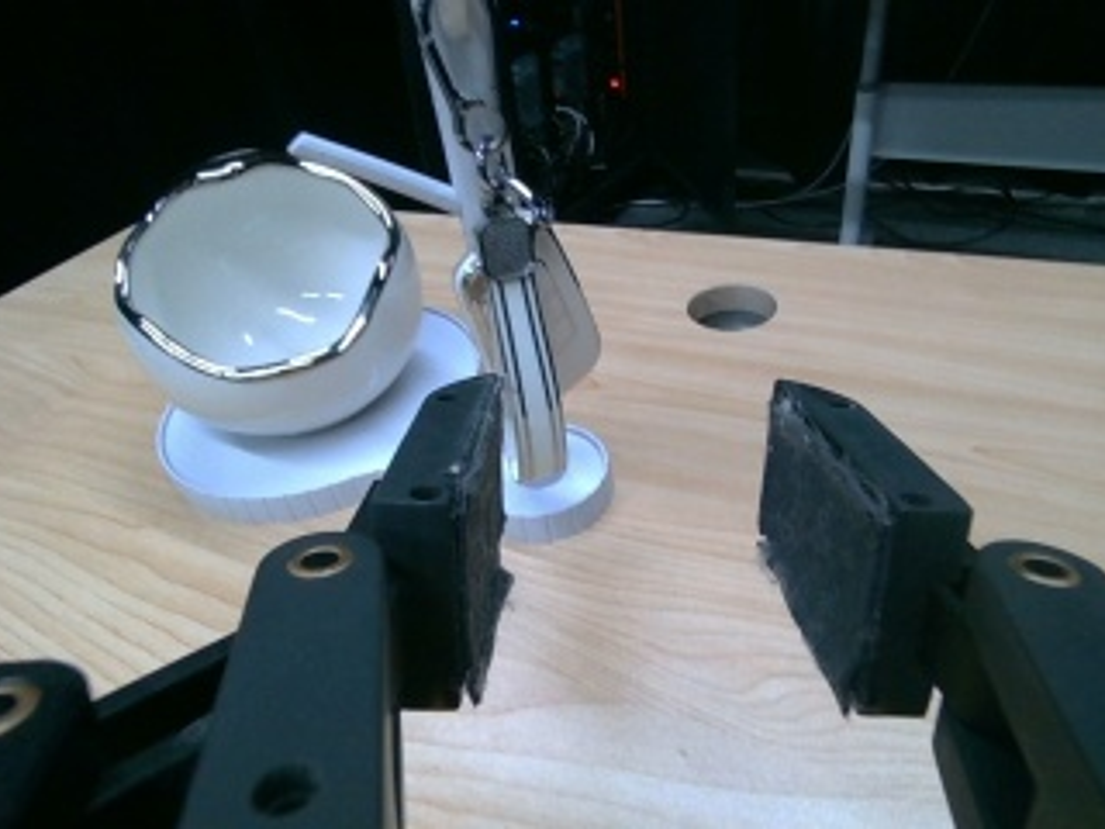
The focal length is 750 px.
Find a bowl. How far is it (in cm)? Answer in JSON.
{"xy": [264, 264], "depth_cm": 38.0}
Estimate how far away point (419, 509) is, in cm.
7.4
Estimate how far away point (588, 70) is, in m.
1.885
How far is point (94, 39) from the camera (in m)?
1.085
